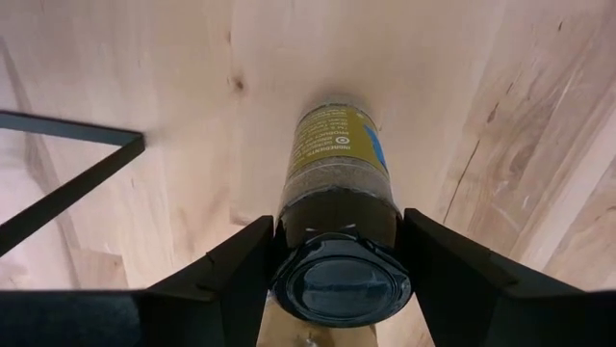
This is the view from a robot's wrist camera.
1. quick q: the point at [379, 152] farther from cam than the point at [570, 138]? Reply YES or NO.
NO
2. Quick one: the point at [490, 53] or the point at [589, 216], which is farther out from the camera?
The point at [589, 216]
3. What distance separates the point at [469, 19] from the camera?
15.0cm
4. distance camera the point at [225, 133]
18.9cm
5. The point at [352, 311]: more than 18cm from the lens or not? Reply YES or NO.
NO
